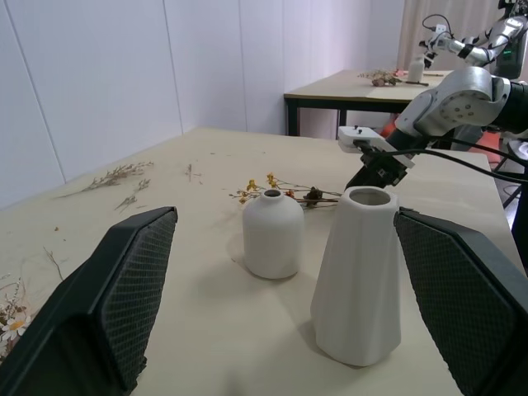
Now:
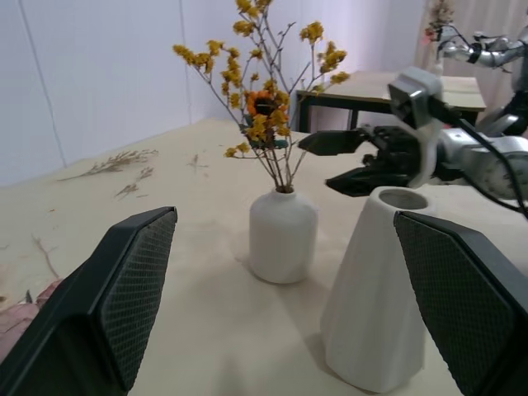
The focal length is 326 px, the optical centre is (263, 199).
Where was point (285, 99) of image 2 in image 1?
moved
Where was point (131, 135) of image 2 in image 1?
[126, 149]
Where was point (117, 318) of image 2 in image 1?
on the gripper
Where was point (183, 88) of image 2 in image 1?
[174, 101]
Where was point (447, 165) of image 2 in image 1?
moved
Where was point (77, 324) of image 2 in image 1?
on the gripper
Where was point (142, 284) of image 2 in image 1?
on the gripper
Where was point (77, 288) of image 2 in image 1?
on the gripper
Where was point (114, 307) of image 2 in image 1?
on the gripper
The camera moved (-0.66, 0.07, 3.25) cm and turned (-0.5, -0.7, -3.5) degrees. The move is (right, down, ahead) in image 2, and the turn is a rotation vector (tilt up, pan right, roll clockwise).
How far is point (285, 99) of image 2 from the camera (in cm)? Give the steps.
In image 1: it moved, so can't triangulate
Depth by eye ≈ 26.0 cm
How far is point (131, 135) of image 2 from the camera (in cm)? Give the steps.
In image 1: (126, 149)
Lens distortion: small
Corrected for the turn = (126, 149) rotated by (0.5, 0.7, 3.5) degrees = (134, 138)
Shift in x = 134 − 131 = 3 px, too small to triangulate
Depth by eye ≈ 70.1 cm
